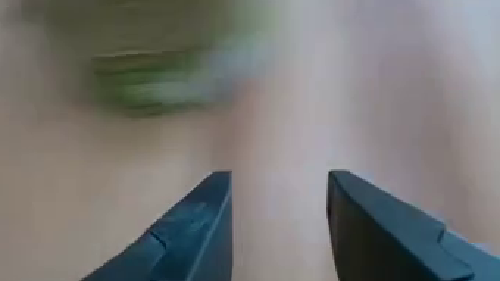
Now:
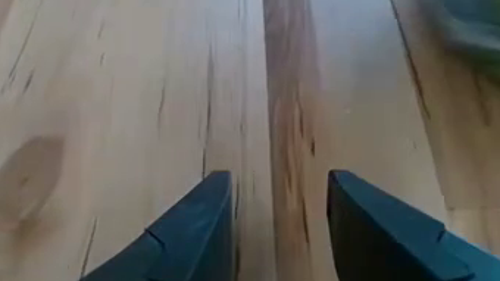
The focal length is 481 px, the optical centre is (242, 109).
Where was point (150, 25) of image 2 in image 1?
[50, 259]
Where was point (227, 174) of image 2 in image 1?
on the gripper
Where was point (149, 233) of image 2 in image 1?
on the gripper
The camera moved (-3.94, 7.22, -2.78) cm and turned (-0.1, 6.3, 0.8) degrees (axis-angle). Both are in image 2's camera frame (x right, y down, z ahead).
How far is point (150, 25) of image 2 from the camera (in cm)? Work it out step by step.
In image 1: (50, 259)
Lens distortion: small
With the camera's turn undone = (50, 259) rotated by (0.1, -6.3, -0.8) degrees = (-12, 269)
Disparity in y = 269 − 25 = 244 px
Pixels from centre = 269 − 109 = 160 px
Depth = (focal length × move down − pixels from centre × move ahead) / disparity = (481 × 7.22 − 160 × (-2.78)) / 244 = (3472.82 − (-444.8)) / 244 = 3917.62 / 244 = 16.1 cm
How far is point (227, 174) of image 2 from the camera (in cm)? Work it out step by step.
In image 1: it moves with the camera, so can't triangulate
Estimated depth ≈ 10.0 cm
